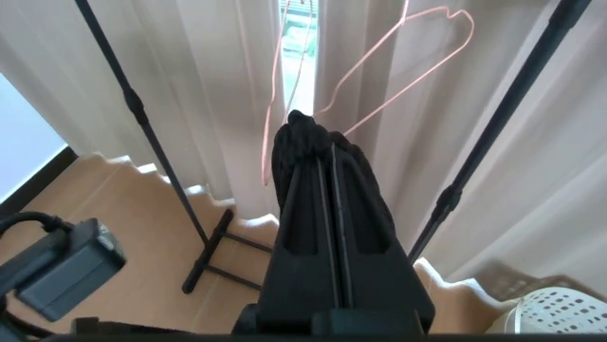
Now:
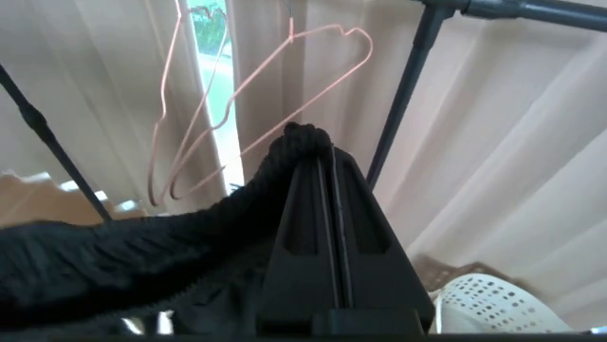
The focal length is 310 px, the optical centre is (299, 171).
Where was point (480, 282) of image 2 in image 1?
[565, 298]
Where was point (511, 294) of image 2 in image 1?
[604, 315]
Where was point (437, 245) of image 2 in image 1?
[515, 252]
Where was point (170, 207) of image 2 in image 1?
[235, 193]
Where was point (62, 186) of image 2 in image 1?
[139, 169]
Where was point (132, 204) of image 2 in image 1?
[199, 188]
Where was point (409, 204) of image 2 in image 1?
[487, 206]
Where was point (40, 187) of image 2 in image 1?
[121, 169]
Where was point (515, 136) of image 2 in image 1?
out of view
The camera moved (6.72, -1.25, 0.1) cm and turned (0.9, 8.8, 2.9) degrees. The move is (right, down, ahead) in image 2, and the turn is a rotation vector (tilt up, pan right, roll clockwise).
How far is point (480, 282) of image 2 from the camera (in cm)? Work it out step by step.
Same point in image 1: (565, 298)
Lens distortion: too large to triangulate
Estimated depth ≈ 108.9 cm
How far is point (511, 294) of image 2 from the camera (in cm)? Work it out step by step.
Same point in image 1: (604, 315)
Lens distortion: too large to triangulate
Estimated depth ≈ 105.5 cm
